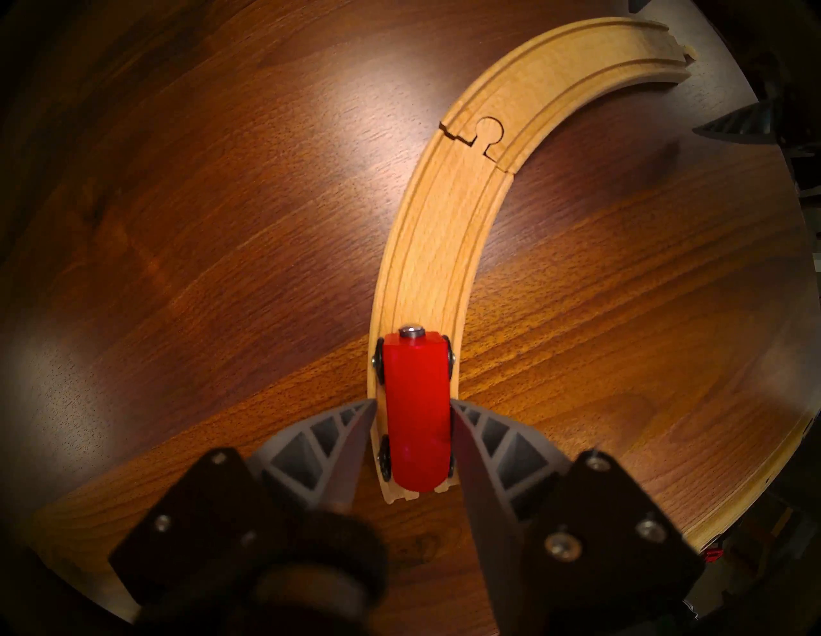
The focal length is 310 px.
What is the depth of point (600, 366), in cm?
15.0
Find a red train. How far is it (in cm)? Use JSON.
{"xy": [415, 412], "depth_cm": 11.7}
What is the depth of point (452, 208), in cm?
13.0
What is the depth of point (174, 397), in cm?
14.4
